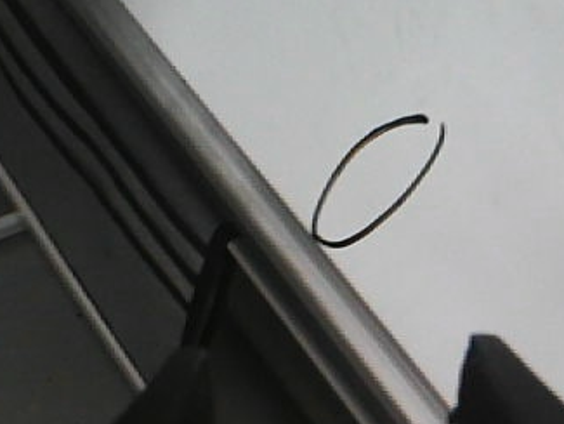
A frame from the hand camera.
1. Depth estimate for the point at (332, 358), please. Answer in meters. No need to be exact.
0.49 meters
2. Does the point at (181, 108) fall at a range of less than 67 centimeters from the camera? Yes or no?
yes
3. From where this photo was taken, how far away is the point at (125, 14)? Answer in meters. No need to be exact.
0.46 meters
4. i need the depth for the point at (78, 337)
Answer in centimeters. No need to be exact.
123 centimeters
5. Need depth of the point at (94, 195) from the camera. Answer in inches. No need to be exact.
26 inches
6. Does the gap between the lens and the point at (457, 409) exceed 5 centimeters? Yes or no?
yes
